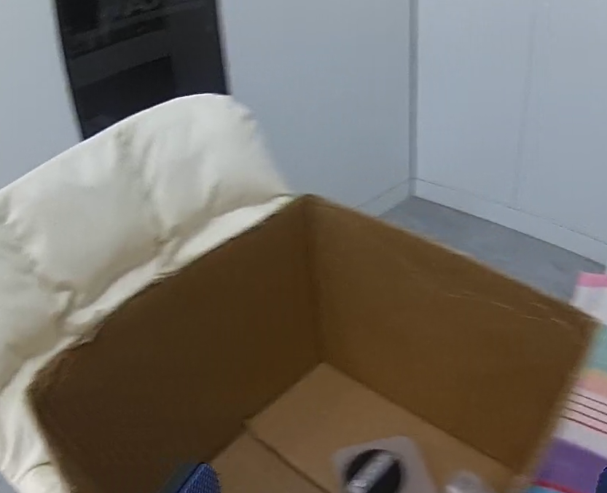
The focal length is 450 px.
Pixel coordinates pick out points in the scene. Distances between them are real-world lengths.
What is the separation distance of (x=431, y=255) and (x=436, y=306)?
4.9cm

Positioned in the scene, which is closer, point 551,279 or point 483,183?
point 551,279

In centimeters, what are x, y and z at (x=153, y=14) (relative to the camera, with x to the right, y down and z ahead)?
(-34.6, -50.8, 84.3)

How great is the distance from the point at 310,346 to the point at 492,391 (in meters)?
0.215

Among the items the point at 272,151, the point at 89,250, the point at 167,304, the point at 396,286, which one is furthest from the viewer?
the point at 272,151

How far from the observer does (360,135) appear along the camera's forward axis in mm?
1432

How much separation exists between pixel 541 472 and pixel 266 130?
1045 millimetres

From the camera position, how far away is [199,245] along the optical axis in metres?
0.567

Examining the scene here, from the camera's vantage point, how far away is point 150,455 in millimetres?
354

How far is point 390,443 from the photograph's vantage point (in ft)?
1.251

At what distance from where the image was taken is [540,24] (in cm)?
108.0

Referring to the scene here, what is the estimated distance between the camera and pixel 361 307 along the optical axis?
0.429 meters

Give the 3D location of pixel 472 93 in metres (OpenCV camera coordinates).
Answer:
(0.528, -0.532, 1.362)

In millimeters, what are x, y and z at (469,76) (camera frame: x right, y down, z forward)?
(511, -589, 1344)

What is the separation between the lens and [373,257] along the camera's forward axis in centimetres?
38.5

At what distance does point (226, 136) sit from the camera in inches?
22.13

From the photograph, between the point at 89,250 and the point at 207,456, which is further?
the point at 89,250

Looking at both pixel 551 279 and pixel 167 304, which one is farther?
pixel 551 279

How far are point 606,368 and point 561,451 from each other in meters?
0.133

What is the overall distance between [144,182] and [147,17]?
540 millimetres

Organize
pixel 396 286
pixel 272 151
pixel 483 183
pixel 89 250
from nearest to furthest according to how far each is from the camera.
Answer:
pixel 396 286 < pixel 89 250 < pixel 272 151 < pixel 483 183

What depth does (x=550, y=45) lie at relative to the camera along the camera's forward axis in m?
1.087

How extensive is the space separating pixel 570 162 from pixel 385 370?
3.702 feet
